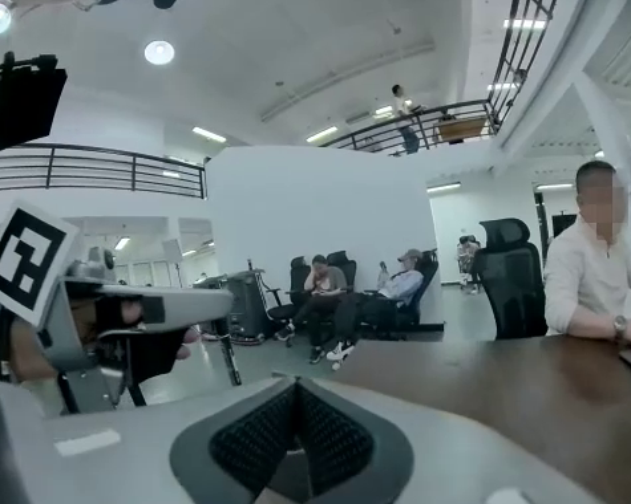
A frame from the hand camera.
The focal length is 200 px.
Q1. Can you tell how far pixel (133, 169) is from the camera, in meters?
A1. 2.819 meters.

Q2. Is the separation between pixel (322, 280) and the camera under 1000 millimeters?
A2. No.

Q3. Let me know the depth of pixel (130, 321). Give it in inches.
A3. 4.1 inches.

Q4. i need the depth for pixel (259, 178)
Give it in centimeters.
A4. 312.9 centimeters.

